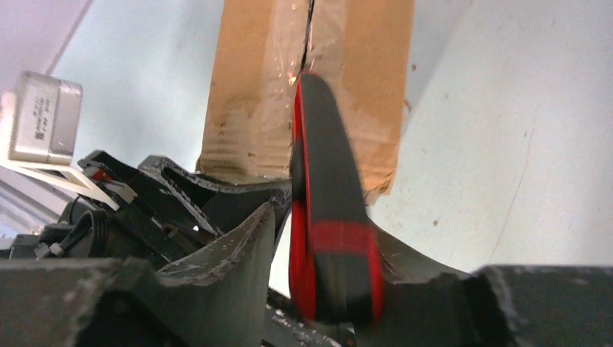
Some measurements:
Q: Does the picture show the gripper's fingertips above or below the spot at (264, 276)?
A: Above.
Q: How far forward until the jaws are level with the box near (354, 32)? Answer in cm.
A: About 11.8 centimetres.
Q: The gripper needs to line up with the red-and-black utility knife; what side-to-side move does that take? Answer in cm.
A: 0.7 centimetres to the right.
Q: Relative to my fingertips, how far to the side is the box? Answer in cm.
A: 3.0 centimetres to the right.
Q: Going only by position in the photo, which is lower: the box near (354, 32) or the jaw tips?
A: The jaw tips.
